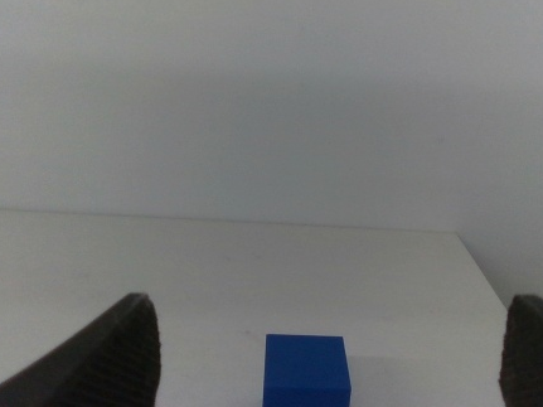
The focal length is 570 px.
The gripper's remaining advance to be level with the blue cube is 17.9 cm.
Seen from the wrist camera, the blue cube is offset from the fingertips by 0.7 cm left.
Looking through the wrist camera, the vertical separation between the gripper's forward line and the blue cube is 15.3 cm down.
